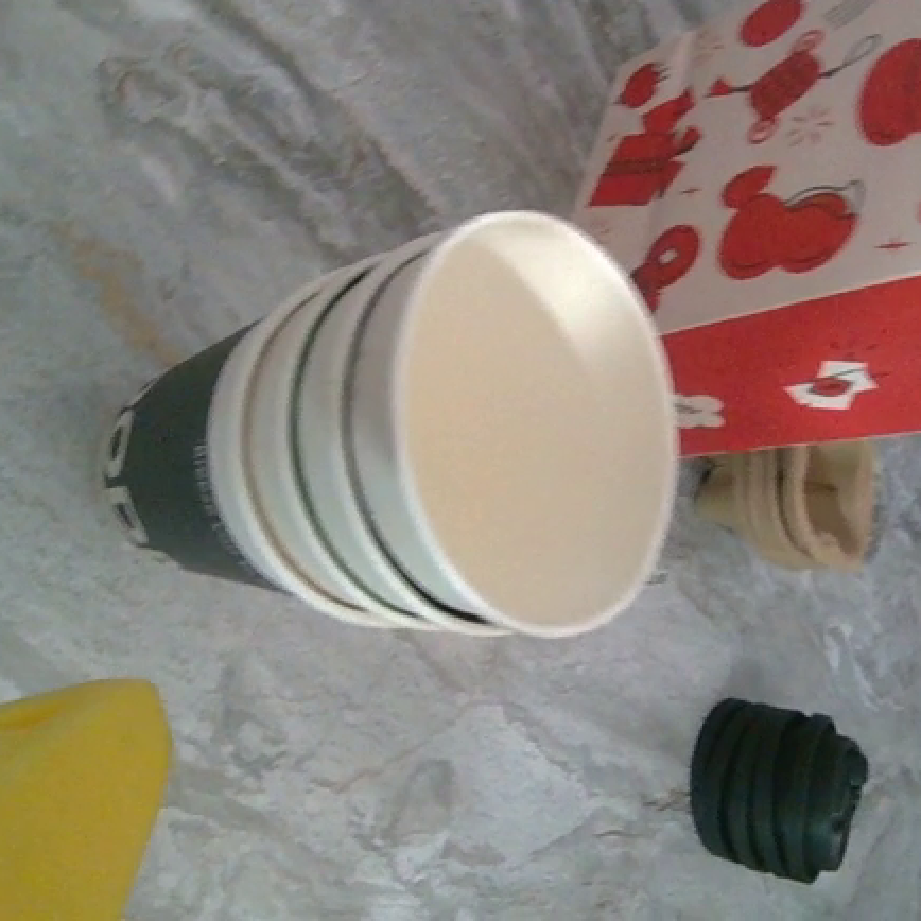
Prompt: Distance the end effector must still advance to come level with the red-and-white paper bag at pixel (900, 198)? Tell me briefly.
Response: Around 24.1 centimetres to go.

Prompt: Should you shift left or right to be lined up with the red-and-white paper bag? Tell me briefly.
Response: It's right for the red-and-white paper bag.

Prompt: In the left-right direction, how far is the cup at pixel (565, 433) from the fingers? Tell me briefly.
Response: Close to 0.3 centimetres left.

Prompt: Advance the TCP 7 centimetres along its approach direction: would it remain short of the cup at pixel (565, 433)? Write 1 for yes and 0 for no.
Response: 1

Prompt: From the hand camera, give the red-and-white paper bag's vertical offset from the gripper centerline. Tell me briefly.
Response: About 1.2 centimetres up.

